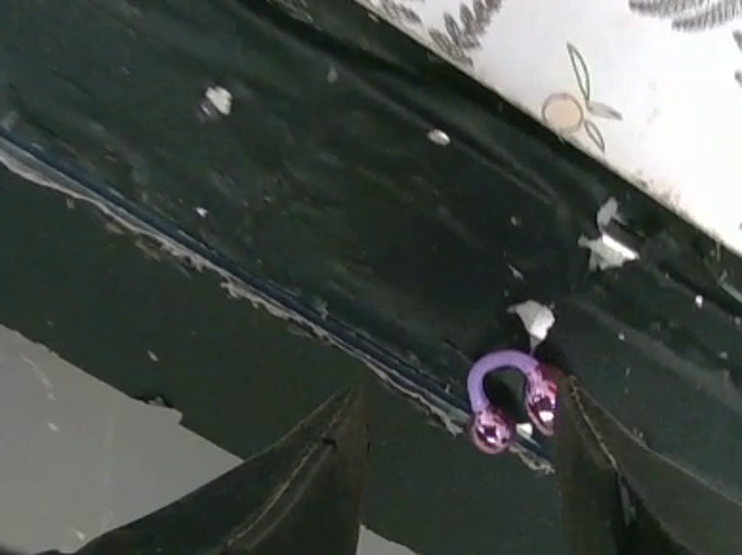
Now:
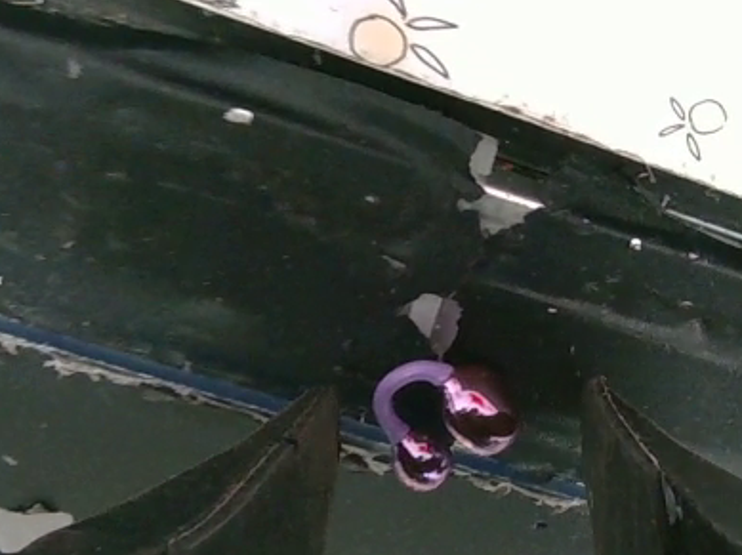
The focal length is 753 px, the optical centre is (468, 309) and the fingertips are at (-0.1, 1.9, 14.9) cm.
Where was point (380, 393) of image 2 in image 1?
[476, 369]
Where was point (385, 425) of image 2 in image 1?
[472, 394]
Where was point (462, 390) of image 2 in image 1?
[542, 380]
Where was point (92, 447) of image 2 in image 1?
[225, 360]
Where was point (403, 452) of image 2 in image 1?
[478, 420]
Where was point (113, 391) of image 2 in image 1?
[263, 319]
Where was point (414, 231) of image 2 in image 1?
[539, 253]
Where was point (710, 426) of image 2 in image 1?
[715, 456]
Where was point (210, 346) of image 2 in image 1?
[349, 302]
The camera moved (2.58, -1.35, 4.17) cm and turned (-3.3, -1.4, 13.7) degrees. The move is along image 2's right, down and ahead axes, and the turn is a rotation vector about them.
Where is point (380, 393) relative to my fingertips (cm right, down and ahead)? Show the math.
Same point in image 1: (476, 369)
Lens distortion: small
Without the rotation = (476, 369) rotated by (3.3, 1.4, -13.7) degrees = (503, 320)
Disparity in x = 503 - 380 = 123 px
Pixels from centre = 503 - 468 = 35 px
Depth = (focal length × move right - pixels from centre × move ahead) / disparity = (753 × 2.58 - 35 × 4.17) / 123 = (1942.74 - 145.95) / 123 = 1796.79 / 123 = 14.6 cm
Right of the camera = (x - centre x) × depth / focal length = (380 - 468) × 14.6 / 753 = -1.7 cm
Down from the camera = (y - centre y) × depth / focal length = (393 - 309) × 14.6 / 753 = 1.6 cm
From the fingertips = (right, down, depth) - fingertips = (-1.7, 1.6, 14.6) - (-0.1, 1.9, 14.9) = (-1.6, -0.3, -0.3) cm
Between the fingers? yes
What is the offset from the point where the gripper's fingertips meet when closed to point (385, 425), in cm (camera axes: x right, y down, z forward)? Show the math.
Same point in image 1: (472, 394)
Lens distortion: small
Without the rotation = (472, 394) rotated by (3.3, 1.4, -13.7) degrees = (505, 345)
Disparity in x = 505 - 385 = 120 px
Pixels from centre = 505 - 468 = 37 px
Depth = (focal length × move right - pixels from centre × move ahead) / disparity = (753 × 2.58 - 37 × 4.17) / 120 = (1942.74 - 154.29) / 120 = 1788.45 / 120 = 14.9 cm
Right of the camera = (x - centre x) × depth / focal length = (385 - 468) × 14.9 / 753 = -1.6 cm
Down from the camera = (y - centre y) × depth / focal length = (425 - 309) × 14.9 / 753 = 2.3 cm
From the fingertips = (right, down, depth) - fingertips = (-1.6, 2.3, 14.9) - (-0.1, 1.9, 14.9) = (-1.5, 0.4, 0.0) cm
Between the fingers? yes
